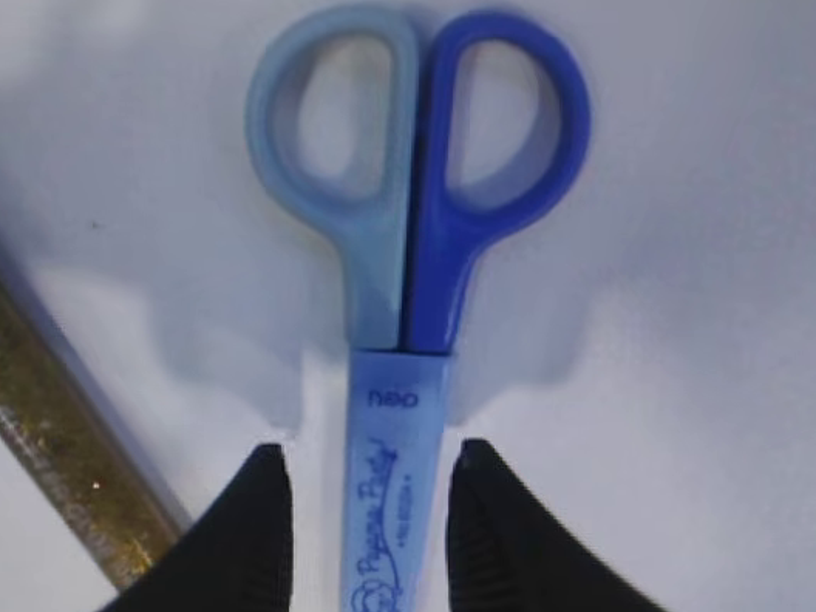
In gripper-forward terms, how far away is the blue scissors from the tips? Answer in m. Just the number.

0.015

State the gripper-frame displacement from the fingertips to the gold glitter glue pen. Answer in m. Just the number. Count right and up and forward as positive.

(-0.056, 0.010, 0.011)

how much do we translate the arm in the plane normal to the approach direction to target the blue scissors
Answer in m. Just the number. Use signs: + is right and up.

(0.007, 0.030)

